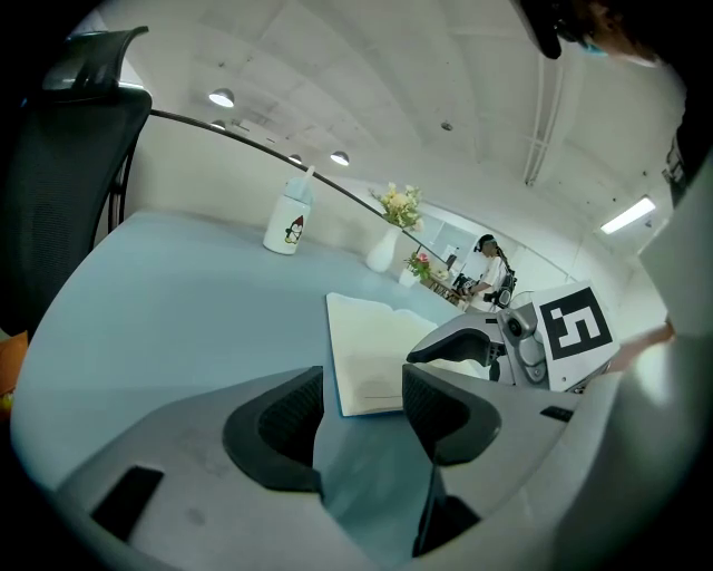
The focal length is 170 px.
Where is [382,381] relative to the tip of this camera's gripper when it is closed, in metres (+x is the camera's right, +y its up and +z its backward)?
(0.017, -0.052, -0.057)

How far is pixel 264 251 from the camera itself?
34.3cm

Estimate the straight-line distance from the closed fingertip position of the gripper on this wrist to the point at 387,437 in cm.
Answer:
8.0

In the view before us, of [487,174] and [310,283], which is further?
[487,174]

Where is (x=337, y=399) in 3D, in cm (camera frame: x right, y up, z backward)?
(-2.0, -10.2, -13.1)

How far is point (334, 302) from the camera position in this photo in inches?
11.05

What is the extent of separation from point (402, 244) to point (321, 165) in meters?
5.83

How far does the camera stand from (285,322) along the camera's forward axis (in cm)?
19.0

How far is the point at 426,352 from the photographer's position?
7.00 inches

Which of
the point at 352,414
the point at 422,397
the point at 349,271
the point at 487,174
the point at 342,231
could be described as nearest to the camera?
the point at 422,397

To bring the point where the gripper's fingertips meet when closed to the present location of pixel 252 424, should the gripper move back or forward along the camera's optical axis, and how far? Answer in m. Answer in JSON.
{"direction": "back", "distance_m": 0.064}

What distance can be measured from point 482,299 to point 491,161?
3357 millimetres

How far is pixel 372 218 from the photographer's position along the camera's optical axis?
85.2 centimetres

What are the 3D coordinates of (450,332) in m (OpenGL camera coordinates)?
(0.103, -0.054, -0.172)

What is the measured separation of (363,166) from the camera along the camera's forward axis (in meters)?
4.36

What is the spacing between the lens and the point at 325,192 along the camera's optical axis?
0.60 meters

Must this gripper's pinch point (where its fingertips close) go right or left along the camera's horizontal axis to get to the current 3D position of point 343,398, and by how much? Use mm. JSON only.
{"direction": "left", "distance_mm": 22}

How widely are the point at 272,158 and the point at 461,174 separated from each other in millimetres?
4174

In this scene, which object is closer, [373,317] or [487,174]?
[373,317]

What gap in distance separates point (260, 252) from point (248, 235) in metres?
0.11

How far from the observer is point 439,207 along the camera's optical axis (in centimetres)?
350.4

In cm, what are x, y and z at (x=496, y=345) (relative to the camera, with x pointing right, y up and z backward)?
(13.8, -6.1, -13.7)

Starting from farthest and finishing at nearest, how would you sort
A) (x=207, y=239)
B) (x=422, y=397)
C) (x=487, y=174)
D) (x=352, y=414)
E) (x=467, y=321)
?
(x=487, y=174)
(x=207, y=239)
(x=467, y=321)
(x=352, y=414)
(x=422, y=397)

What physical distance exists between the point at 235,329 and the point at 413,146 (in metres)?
5.15

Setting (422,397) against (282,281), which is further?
(282,281)

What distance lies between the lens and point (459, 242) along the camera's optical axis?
11.874ft

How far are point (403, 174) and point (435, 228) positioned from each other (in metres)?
1.58
